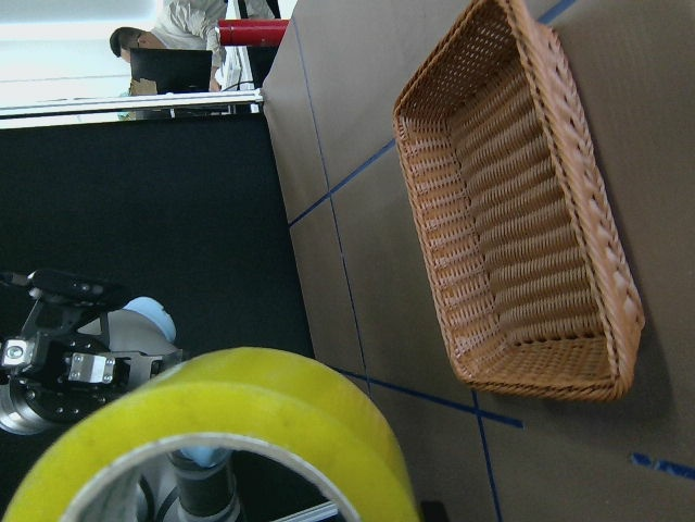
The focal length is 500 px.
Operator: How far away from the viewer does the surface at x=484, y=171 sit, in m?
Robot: 0.552 m
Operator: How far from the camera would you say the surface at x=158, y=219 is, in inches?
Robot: 53.7 in
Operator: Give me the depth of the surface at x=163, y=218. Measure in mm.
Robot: 1367 mm
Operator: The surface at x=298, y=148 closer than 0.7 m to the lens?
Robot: No
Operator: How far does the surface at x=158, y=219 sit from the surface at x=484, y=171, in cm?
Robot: 105.0 cm
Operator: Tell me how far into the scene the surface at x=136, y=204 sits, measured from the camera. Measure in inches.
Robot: 53.1 in
